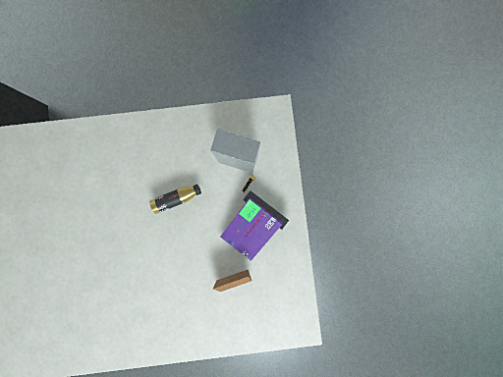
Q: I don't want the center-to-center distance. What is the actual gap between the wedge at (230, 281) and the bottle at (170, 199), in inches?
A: 9
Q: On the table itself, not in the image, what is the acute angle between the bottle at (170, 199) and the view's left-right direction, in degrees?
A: 22
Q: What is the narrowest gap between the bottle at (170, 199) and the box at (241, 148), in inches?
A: 3
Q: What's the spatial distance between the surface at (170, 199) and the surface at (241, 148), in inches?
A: 10
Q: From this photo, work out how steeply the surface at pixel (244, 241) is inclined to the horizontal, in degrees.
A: 23
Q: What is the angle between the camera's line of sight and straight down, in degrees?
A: 3
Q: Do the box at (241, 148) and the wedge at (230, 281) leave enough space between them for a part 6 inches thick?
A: yes
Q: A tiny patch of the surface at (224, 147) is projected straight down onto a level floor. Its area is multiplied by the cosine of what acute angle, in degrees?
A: 1
